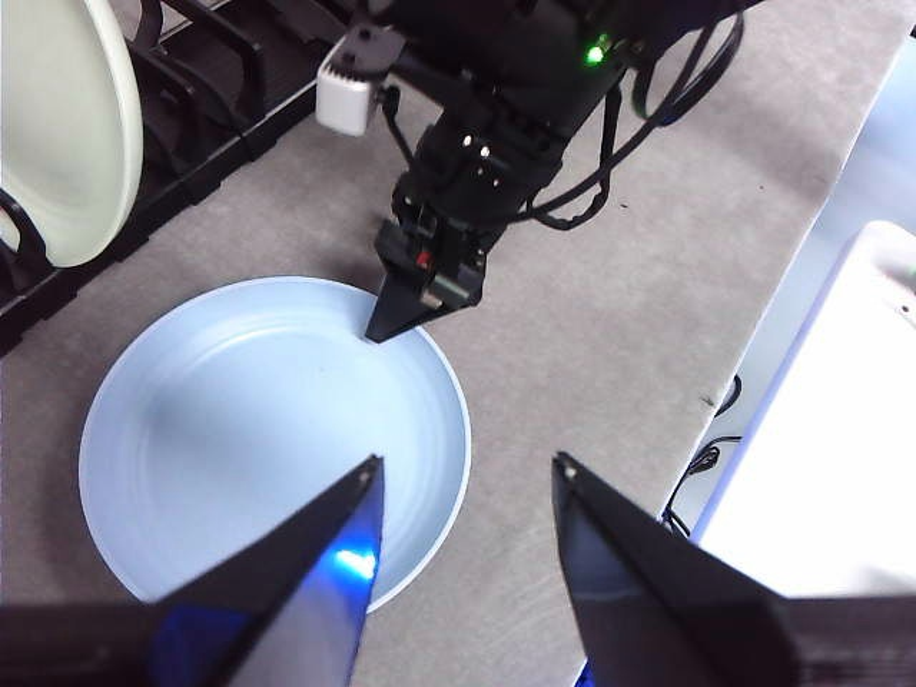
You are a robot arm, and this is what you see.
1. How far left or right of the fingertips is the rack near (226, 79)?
left 175 mm
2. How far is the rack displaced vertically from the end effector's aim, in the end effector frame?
up 85 mm
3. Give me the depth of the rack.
470 mm
